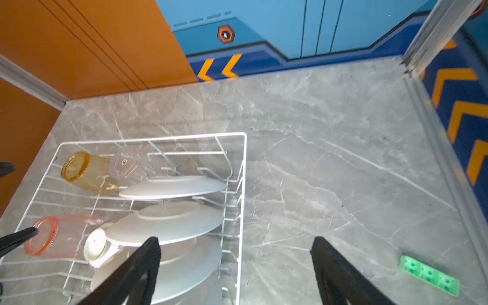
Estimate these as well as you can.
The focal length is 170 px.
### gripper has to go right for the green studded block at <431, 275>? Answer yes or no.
yes

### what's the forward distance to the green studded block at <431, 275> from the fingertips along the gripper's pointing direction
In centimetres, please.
7.9cm

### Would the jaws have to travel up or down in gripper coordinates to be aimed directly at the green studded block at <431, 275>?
down

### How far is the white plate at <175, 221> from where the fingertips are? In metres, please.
0.178m

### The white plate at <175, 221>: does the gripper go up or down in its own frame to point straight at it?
down

